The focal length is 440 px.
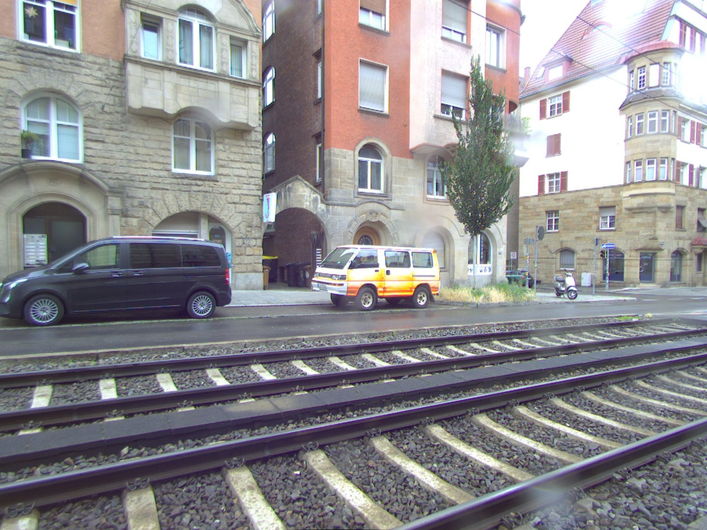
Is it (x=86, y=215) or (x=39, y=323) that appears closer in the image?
(x=39, y=323)

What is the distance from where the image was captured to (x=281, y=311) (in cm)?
1168

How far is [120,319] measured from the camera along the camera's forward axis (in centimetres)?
965

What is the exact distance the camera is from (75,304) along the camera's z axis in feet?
30.0

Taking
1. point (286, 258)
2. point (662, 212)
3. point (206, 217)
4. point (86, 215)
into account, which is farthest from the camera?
point (662, 212)

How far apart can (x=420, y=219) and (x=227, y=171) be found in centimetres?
917

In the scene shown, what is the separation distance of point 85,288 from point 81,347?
1.23 m

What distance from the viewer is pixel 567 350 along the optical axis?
8047 mm

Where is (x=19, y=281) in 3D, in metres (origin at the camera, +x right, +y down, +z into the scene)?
(-6.81, 0.32, 8.67)

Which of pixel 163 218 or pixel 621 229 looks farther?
pixel 621 229

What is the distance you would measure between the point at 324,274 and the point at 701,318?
36.8 feet

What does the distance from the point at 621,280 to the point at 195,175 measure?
32.6m

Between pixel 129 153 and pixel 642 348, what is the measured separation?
47.7 ft

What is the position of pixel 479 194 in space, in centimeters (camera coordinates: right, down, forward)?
(489, -263, 1716)

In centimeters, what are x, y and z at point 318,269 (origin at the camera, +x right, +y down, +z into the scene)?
(-110, 12, 1354)

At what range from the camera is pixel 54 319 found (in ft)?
30.0

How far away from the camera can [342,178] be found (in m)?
18.2

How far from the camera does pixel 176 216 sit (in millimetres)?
15054

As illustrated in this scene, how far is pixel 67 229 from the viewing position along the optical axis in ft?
44.0

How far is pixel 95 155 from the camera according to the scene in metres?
13.3

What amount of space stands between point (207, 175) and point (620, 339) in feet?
42.7

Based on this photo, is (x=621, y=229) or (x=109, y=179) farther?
(x=621, y=229)

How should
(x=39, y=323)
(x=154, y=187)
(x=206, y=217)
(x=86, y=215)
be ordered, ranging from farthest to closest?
(x=206, y=217), (x=154, y=187), (x=86, y=215), (x=39, y=323)
